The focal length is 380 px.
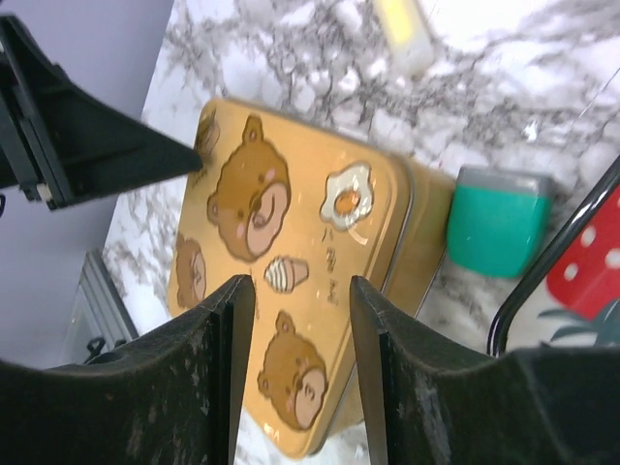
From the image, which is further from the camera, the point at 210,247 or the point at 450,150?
the point at 210,247

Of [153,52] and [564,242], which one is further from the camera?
[153,52]

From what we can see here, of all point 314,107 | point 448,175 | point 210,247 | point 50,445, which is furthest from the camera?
point 314,107

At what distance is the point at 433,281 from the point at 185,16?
1.383 feet

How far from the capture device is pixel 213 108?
0.26 metres

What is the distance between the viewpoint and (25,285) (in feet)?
1.97

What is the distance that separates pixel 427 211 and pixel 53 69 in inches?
8.38

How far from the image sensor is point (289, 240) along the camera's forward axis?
0.22 m

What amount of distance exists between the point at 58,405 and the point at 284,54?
0.33 metres

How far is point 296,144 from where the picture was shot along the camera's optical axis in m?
0.21

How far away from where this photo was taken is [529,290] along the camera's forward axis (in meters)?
0.17

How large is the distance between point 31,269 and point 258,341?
543 mm

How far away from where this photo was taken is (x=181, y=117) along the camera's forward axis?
1.437ft

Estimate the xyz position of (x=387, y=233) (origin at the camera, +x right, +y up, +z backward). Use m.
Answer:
(0.034, 0.001, -0.173)

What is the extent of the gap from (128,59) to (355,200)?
1.573 ft

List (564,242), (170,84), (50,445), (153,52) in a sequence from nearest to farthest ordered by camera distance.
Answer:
(50,445)
(564,242)
(170,84)
(153,52)

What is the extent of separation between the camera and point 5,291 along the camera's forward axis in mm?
585

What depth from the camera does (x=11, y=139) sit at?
0.20 metres

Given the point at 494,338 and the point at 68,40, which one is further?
the point at 68,40

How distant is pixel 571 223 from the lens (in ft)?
0.54

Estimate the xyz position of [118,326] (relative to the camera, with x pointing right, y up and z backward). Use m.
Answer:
(-0.274, -0.129, -0.532)

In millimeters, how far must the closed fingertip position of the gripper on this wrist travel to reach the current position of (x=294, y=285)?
67

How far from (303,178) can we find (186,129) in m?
0.28

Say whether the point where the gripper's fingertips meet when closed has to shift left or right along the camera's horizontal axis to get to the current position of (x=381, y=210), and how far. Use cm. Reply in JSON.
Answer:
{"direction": "right", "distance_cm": 3.7}

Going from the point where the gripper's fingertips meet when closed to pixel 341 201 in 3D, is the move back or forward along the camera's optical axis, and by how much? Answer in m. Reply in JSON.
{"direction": "forward", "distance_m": 0.039}

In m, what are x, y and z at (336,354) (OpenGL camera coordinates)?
(0.012, -0.060, -0.193)

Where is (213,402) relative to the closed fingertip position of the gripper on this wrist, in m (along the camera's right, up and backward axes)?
(-0.020, -0.023, 0.053)
